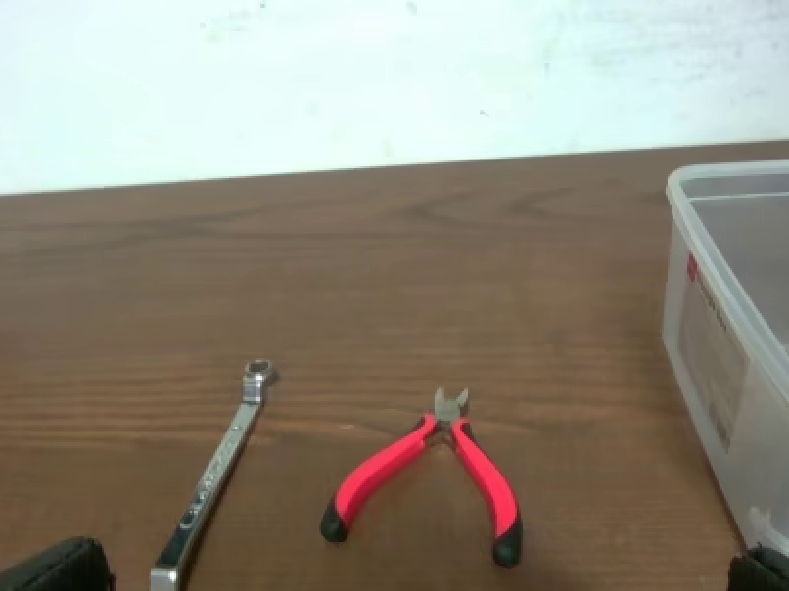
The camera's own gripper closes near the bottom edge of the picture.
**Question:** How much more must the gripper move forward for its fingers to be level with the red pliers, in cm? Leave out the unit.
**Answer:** 17.4

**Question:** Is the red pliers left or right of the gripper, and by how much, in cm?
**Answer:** 1.9 to the left

